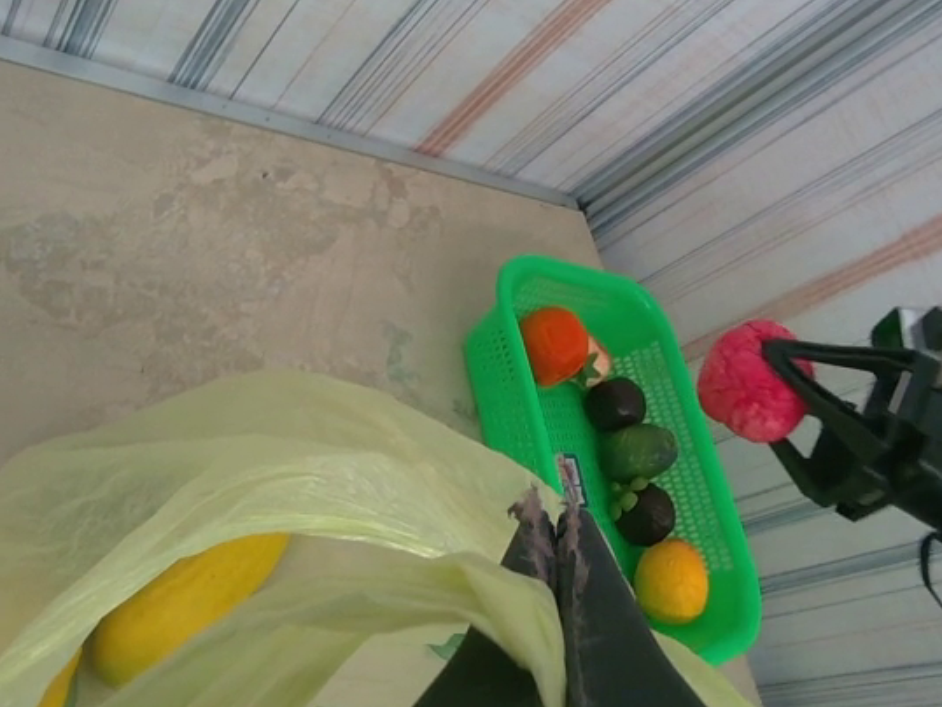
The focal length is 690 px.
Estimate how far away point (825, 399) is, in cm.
36.4
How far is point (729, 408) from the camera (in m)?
0.392
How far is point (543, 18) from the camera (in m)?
0.643
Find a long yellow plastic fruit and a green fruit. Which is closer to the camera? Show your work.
Long yellow plastic fruit: pixel (160, 627), depth ≈ 30.9 cm
Green fruit: pixel (639, 450), depth ≈ 67.9 cm
Depths: 30.9 < 67.9
Closer to the camera: long yellow plastic fruit
